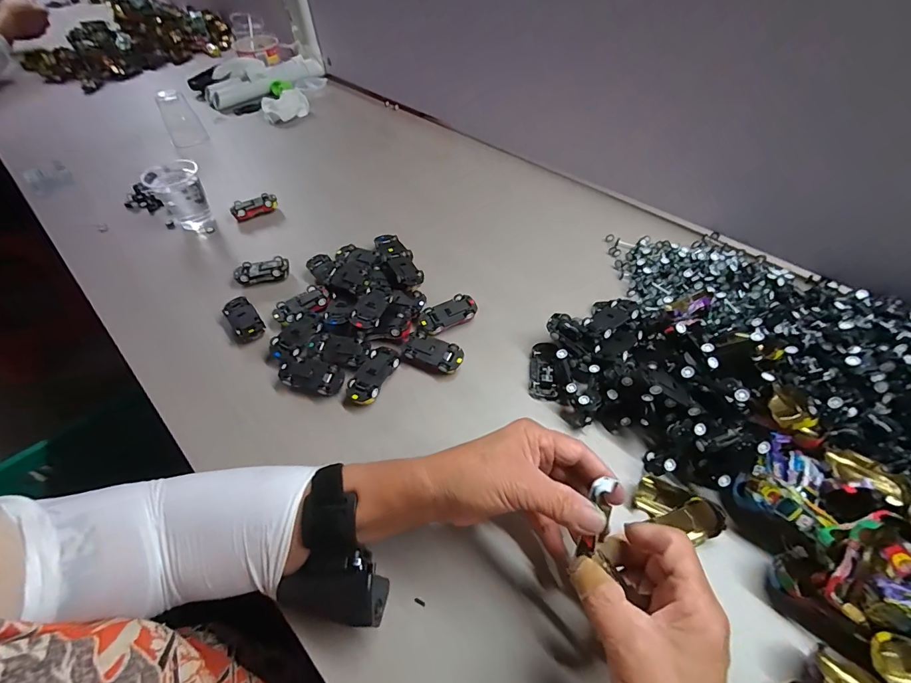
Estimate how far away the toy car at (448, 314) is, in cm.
45.7
